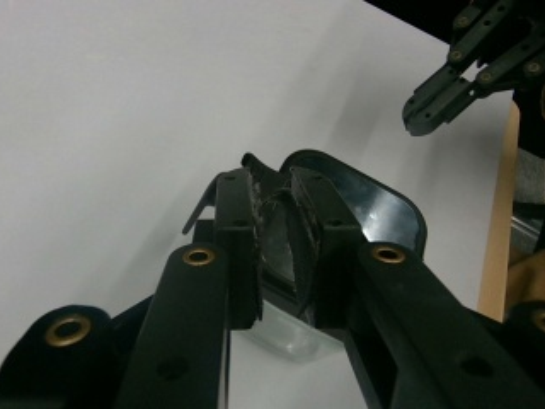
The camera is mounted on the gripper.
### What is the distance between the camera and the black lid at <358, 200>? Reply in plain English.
The distance from the camera to the black lid at <358, 200> is 0.178 meters.

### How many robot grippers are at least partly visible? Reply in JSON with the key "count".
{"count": 2}

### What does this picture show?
A black robot gripper reaches down over a pale tabletop and holds part of a dark, shiny container or lid, while another black gripper is visible at the upper right.

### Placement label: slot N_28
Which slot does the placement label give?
Slot N_28

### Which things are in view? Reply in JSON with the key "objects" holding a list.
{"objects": ["black gripper in the foreground", "second black gripper", "dark shiny container or lid", "clear plastic object", "pale tabletop"]}

